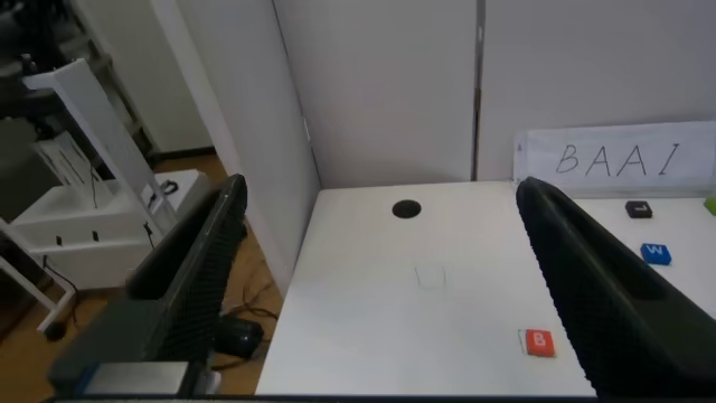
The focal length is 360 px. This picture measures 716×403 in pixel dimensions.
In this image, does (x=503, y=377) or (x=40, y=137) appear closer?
(x=503, y=377)

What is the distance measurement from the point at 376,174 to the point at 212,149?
2114mm

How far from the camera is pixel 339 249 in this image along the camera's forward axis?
689mm

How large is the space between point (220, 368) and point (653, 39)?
153.0 centimetres

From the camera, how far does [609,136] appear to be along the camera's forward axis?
653 mm

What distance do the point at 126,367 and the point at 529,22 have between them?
68.9 cm

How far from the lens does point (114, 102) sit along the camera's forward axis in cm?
235.5

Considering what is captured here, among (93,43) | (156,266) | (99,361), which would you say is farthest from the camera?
(93,43)

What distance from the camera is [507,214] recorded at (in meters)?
0.685

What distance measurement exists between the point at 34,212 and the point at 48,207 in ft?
0.180

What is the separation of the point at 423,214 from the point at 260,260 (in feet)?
3.878

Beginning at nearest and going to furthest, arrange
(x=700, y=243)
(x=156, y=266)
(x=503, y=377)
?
(x=156, y=266) < (x=503, y=377) < (x=700, y=243)

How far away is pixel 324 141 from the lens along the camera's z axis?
0.808 metres

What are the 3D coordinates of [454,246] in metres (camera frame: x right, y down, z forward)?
(0.184, 0.083, 0.645)

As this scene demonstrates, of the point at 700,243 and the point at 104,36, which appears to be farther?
the point at 104,36

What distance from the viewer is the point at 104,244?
142.3 cm

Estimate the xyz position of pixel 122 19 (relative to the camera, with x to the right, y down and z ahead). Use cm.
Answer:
(-136.4, -107.6, 212.9)

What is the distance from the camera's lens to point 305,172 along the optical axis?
2.547ft

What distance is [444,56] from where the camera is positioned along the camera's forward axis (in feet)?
2.104

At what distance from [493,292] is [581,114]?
374 mm

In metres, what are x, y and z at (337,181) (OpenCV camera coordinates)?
(-0.034, -0.044, 0.870)

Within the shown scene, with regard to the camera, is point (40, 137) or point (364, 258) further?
point (40, 137)

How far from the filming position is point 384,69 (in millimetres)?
677
